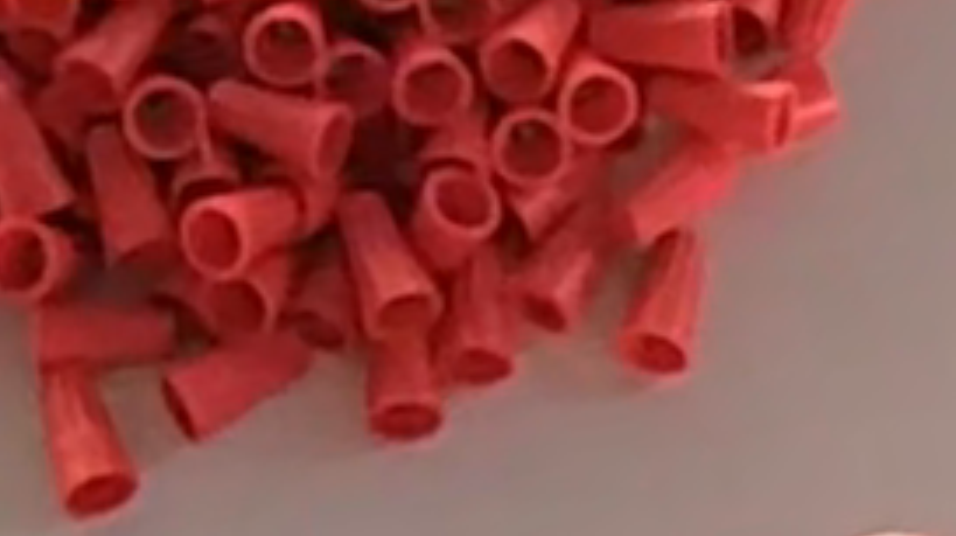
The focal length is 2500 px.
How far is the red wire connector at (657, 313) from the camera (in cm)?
38.7
